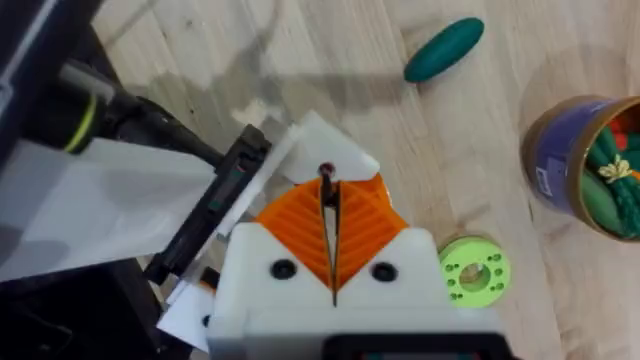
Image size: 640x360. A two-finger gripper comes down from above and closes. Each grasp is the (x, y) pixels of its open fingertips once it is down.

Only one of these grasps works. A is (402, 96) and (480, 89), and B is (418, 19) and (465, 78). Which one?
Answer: B

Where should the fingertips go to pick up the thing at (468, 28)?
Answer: [[423, 30], [454, 73]]

